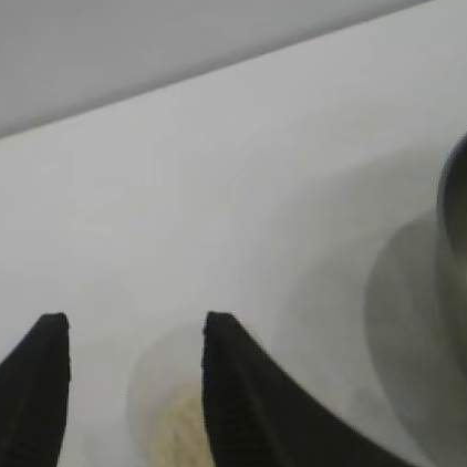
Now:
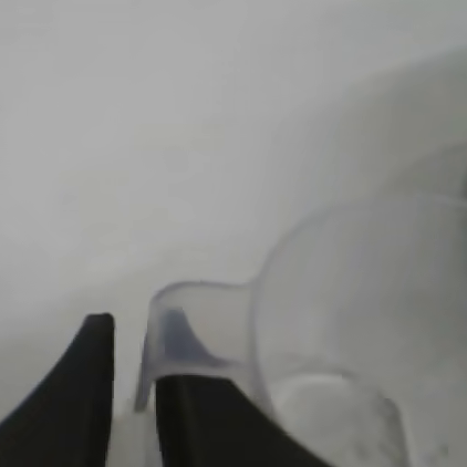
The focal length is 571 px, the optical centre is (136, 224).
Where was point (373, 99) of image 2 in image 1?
[327, 184]
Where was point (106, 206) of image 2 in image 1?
[136, 268]
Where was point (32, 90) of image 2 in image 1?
[88, 180]
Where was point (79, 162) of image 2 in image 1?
[118, 235]
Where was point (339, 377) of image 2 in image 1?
hidden
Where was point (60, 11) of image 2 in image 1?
[107, 114]
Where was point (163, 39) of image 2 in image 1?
[180, 136]
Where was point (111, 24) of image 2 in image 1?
[143, 125]
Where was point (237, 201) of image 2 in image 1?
[222, 264]
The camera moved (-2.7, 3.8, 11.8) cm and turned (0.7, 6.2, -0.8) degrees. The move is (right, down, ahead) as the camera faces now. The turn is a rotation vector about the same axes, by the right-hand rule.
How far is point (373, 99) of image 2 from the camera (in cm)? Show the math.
In image 1: (327, 184)
Lens distortion: small
With the camera's turn undone = (327, 184) rotated by (-0.7, -6.2, 0.8) degrees = (261, 194)
Shift in x = 261 - 373 = -112 px
Pixels from centre = 261 - 136 = 125 px
Depth = (focal length × move right - pixels from centre × move ahead) / shift = (571 × (-2.7) - 125 × 11.8) / (-112) = (-1541.7 - 1475) / (-112) = -3016.7 / (-112) = 26.9 cm
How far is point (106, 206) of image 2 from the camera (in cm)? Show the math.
In image 1: (136, 268)
Lens distortion: small
With the camera's turn undone = (136, 268) rotated by (-0.7, -6.2, 0.8) degrees = (73, 275)
Shift in y = 275 - 206 = 69 px
Pixels from centre = 275 - 224 = 51 px
Depth = (focal length × move down - pixels from centre × move ahead) / shift = (571 × 3.8 - 51 × 11.8) / 69 = (2169.8 - 601.8) / 69 = 1568 / 69 = 22.7 cm
